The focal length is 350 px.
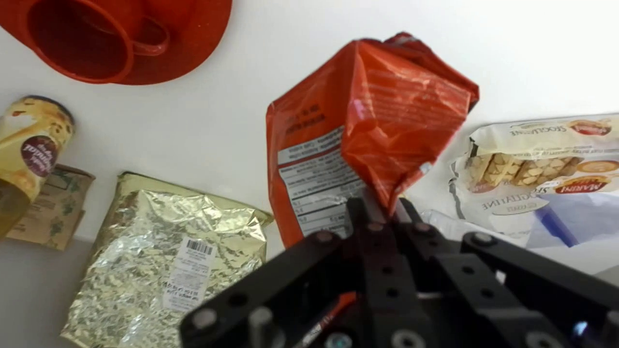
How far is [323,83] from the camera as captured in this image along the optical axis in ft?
0.492

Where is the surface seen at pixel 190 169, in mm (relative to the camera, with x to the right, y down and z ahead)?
(-191, -8, 569)

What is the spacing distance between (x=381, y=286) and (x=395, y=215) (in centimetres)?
5.7

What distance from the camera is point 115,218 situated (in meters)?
0.545

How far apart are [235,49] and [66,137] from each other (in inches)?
10.47

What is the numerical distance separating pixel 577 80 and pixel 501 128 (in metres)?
0.105

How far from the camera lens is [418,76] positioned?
13.3cm

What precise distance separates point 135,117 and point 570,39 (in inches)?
21.86

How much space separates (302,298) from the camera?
0.354 ft

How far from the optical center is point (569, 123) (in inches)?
19.21

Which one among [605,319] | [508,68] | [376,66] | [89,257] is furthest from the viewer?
[89,257]

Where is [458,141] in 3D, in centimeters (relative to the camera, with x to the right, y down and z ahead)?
(22.4, -5.0, 53.4)

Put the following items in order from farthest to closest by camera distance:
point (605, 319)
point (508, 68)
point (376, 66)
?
1. point (508, 68)
2. point (376, 66)
3. point (605, 319)

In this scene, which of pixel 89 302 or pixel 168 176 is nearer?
pixel 89 302

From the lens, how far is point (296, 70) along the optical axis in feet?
1.445

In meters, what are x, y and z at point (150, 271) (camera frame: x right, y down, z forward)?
(-0.238, 0.145, 0.529)

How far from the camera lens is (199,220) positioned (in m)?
0.591

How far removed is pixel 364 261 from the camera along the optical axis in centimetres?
10.3

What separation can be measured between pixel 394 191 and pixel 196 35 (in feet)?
1.122

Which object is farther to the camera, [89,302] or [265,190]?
[265,190]

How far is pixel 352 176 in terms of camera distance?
0.151 m

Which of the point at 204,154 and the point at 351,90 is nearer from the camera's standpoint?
the point at 351,90

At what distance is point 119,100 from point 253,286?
1.502 feet
